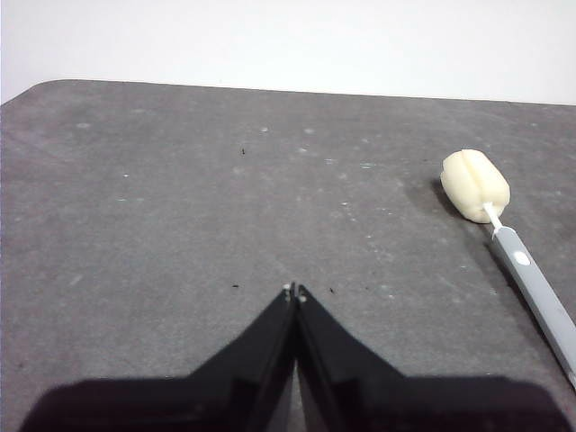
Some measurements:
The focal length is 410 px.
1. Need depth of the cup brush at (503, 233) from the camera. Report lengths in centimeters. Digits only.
35.8
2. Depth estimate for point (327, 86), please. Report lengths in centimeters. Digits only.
74.0
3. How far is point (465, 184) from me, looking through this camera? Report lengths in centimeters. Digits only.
40.3
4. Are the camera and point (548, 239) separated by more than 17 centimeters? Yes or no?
Yes
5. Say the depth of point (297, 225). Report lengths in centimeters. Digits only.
38.0
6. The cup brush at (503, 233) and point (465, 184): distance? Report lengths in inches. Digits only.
2.6
